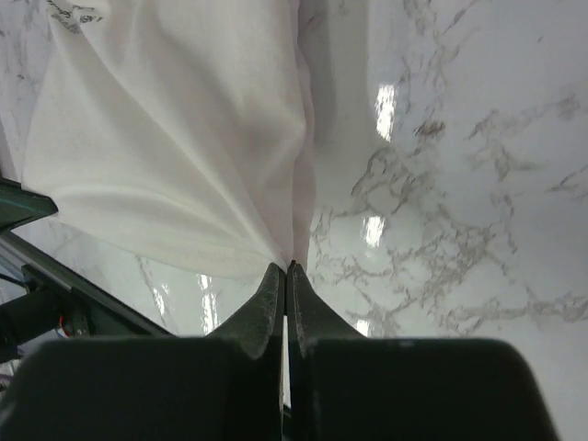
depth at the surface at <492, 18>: 138 millimeters
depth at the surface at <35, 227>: 504 millimeters
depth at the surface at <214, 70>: 180 millimeters
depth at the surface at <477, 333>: 180 millimeters
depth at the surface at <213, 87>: 178 millimeters
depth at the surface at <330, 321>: 87 millimeters
